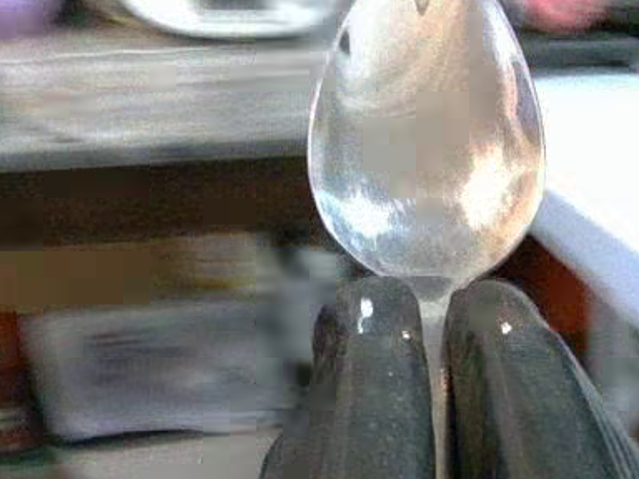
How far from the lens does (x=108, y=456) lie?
94.6 centimetres

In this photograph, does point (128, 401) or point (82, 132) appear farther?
point (128, 401)

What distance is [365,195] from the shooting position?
123 millimetres

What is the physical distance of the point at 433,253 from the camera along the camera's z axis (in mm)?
117

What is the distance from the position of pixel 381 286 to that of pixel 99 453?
3.107ft

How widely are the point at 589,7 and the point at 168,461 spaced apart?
85.6cm

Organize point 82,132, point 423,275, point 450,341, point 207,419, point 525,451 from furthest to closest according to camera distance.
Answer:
1. point 207,419
2. point 82,132
3. point 423,275
4. point 450,341
5. point 525,451

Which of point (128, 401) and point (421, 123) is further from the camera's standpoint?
point (128, 401)

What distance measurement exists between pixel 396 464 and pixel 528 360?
20 mm

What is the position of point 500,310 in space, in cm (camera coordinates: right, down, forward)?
(2.2, 0.9, 8.1)

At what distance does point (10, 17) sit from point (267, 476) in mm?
1021

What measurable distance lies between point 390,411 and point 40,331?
3.746 ft

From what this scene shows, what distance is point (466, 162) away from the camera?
0.12m

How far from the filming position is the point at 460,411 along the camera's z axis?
7.4 centimetres

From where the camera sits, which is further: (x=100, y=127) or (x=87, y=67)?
(x=87, y=67)

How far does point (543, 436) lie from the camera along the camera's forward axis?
0.197 ft

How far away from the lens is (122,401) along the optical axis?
959mm

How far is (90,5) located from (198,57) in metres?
0.28

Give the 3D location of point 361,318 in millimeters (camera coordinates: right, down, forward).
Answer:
(5, 10, 83)

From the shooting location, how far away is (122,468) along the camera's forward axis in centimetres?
96.3

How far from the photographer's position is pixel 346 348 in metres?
0.08

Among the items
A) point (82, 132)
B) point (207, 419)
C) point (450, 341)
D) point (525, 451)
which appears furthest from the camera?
point (207, 419)

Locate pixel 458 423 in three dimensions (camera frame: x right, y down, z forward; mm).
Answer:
(16, 21, 75)
